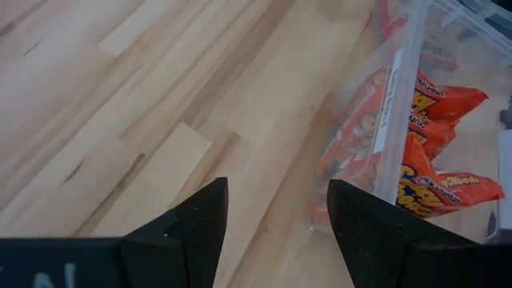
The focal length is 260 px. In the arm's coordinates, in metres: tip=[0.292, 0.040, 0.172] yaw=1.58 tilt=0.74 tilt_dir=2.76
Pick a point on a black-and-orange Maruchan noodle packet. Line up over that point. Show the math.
Black-and-orange Maruchan noodle packet: pixel (436, 193)
Where the gripper would land: (211, 218)
Error right in the image ≈ 0.161 m
Error up in the image ≈ 0.014 m
Image right, in the arm's axes = (cos(yaw), sin(yaw)) = (cos(1.58), sin(1.58)) = (-0.009, 1.000)
Image up, in the arm's axes = (-sin(yaw), cos(yaw)) = (-1.000, -0.009)
Move = error right * image right + error up * image up = 0.161 * (-0.009, 1.000) + 0.014 * (-1.000, -0.009) = (-0.015, 0.161) m
New position = tip + move = (0.292, 0.040) + (-0.015, 0.161) = (0.277, 0.201) m
Length of the move = sqrt((-0.015)^2 + 0.161^2) = 0.162 m
Lined up already (within 0.02 m)? 0.162 >= 0.02, so no
